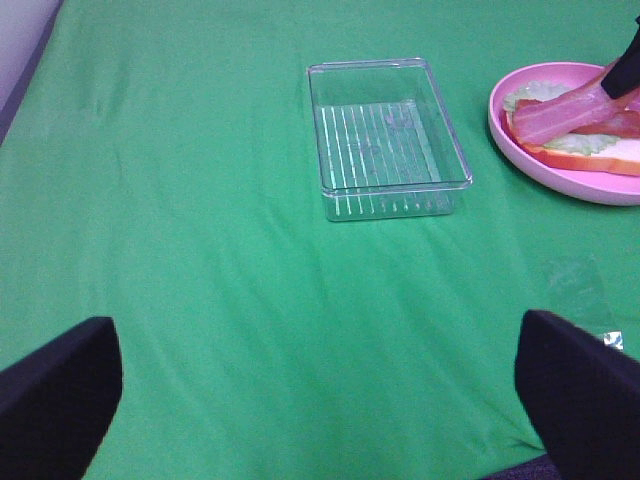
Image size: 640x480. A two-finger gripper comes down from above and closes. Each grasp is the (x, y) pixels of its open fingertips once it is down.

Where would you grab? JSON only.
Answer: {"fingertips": [[411, 129], [458, 124]]}

